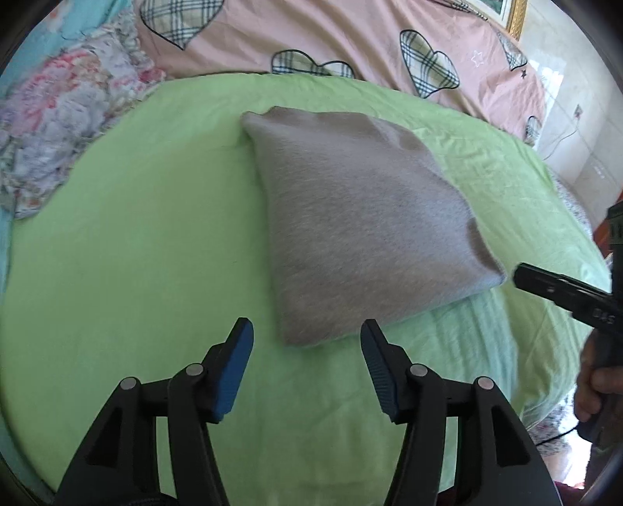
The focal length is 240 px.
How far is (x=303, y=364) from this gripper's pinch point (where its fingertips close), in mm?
42

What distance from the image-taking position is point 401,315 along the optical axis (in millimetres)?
156

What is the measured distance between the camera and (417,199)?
7.79 inches

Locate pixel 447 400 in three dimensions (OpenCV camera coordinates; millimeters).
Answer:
(48, 47, 62)

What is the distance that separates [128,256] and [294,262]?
0.155 m

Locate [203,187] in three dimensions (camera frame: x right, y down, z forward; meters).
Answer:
(-0.111, -0.080, 0.233)

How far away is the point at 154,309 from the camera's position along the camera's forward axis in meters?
0.155

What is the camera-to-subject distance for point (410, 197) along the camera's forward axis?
0.642 ft

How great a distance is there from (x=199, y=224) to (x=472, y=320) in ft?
0.925

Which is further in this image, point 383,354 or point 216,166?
point 216,166

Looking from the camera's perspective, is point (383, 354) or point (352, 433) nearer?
point (383, 354)

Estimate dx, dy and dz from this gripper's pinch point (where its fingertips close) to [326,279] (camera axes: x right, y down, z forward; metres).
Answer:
(0.013, -0.024, 0.024)

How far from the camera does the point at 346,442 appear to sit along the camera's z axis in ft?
0.411

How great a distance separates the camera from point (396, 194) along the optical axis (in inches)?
7.58

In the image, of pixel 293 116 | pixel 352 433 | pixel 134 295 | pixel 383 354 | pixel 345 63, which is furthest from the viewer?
pixel 345 63

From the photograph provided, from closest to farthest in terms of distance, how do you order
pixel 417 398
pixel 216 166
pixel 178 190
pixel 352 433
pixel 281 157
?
pixel 417 398, pixel 352 433, pixel 281 157, pixel 178 190, pixel 216 166

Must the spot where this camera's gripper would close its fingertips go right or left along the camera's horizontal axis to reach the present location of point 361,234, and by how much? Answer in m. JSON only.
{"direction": "right", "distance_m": 0.039}

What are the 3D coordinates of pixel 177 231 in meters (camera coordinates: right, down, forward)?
(-0.119, -0.028, 0.198)

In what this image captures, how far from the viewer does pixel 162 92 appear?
341mm

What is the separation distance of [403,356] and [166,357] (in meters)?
0.150

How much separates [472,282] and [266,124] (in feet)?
0.958

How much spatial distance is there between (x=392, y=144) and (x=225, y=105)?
0.280 metres

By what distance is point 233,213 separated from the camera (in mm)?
219

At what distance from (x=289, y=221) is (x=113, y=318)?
161mm

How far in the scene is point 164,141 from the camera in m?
0.269

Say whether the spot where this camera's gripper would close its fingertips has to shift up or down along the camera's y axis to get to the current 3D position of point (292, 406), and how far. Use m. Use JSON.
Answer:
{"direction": "down", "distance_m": 0.059}
